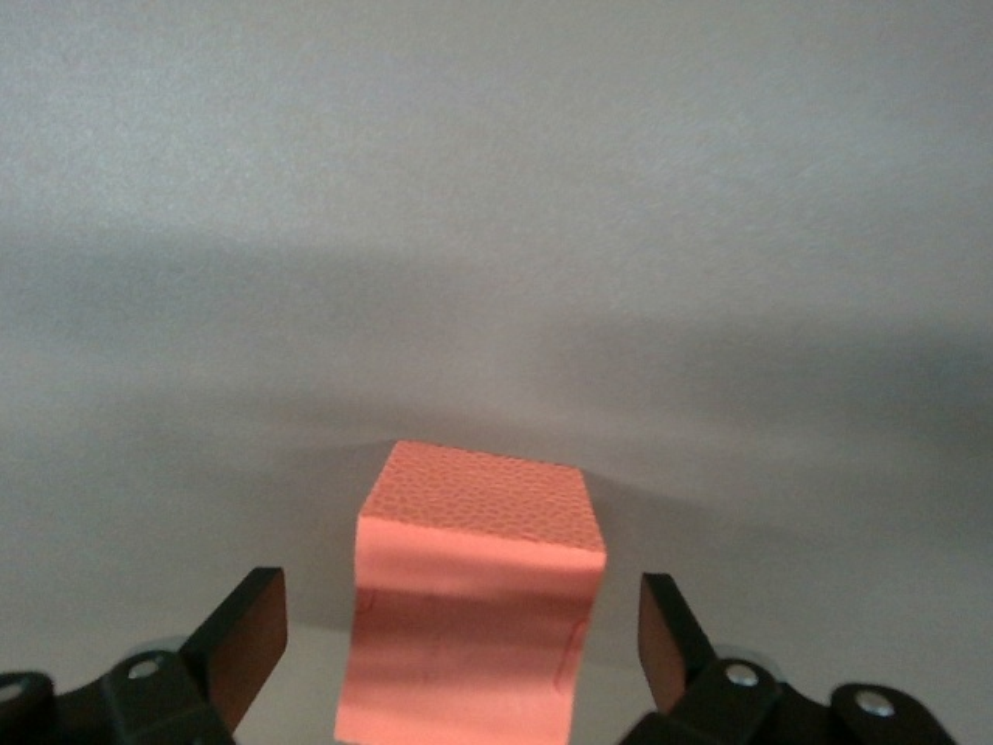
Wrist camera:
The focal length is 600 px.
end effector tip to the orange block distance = 4 cm.
